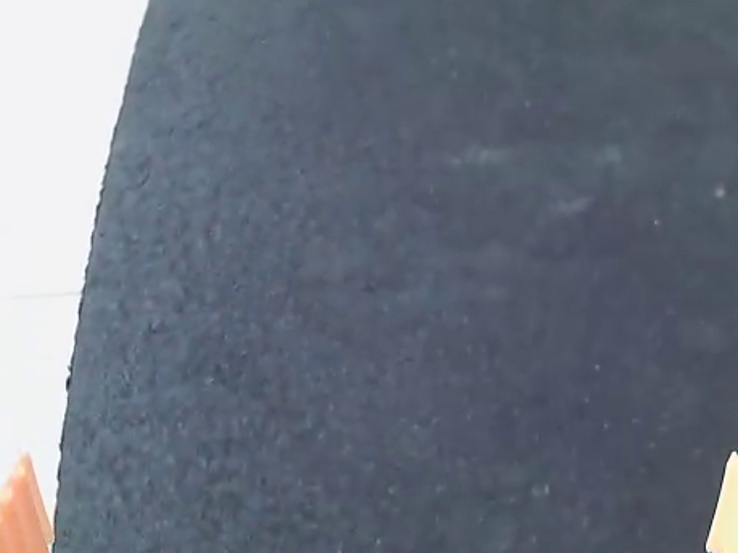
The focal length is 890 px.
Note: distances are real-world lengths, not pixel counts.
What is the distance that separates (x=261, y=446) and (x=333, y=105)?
16.7cm

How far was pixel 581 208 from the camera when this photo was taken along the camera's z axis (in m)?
0.373

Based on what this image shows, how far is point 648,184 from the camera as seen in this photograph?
1.228 ft

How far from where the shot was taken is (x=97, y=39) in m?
0.476

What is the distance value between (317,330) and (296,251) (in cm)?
3.9

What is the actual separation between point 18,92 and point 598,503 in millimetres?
383

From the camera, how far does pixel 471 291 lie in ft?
1.187

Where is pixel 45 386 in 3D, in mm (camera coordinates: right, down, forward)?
(-150, 49, 383)

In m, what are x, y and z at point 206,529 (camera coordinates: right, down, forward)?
(-0.064, 0.098, 0.331)

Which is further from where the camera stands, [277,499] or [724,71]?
[724,71]

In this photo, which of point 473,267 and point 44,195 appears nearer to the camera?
point 473,267

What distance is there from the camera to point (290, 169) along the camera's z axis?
0.402 m

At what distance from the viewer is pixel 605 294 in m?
0.353

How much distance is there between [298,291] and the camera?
1.222ft

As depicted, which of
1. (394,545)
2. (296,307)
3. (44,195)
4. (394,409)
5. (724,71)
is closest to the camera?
(394,545)

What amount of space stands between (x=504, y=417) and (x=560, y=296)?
56 mm

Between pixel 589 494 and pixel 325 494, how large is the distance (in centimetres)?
10.0

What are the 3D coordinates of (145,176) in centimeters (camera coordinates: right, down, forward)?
(-10.7, -4.9, 41.3)

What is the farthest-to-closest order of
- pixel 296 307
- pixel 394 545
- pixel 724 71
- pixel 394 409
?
pixel 724 71
pixel 296 307
pixel 394 409
pixel 394 545

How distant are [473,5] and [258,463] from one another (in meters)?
0.253

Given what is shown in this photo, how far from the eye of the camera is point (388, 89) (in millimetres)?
416

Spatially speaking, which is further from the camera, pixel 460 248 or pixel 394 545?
pixel 460 248

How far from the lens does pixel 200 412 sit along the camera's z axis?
13.92 inches
